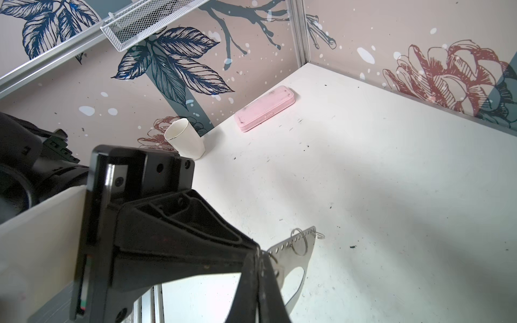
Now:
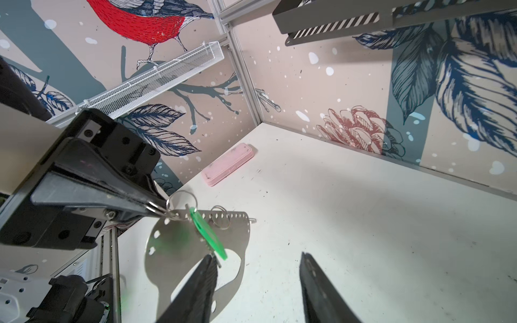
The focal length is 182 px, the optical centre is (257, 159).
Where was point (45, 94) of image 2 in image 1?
[68, 2]
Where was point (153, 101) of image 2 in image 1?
[184, 21]
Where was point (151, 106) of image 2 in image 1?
[182, 30]
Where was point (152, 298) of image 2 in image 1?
hidden
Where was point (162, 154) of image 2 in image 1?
[193, 90]
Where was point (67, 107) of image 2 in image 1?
[93, 22]
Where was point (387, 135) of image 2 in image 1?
[498, 89]
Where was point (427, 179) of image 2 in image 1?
out of view
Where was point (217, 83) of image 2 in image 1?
[259, 3]
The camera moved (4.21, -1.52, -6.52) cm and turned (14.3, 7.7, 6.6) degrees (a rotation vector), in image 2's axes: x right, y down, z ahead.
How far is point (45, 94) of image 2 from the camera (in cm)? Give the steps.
Match in image 1: (68, 2)
Lens distortion: small, but non-square pixels can throw off triangulation
Depth ≈ 49.1 cm
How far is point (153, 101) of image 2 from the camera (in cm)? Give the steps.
Match in image 1: (184, 21)
Lens distortion: small, but non-square pixels can throw off triangulation
Depth ≈ 64.4 cm
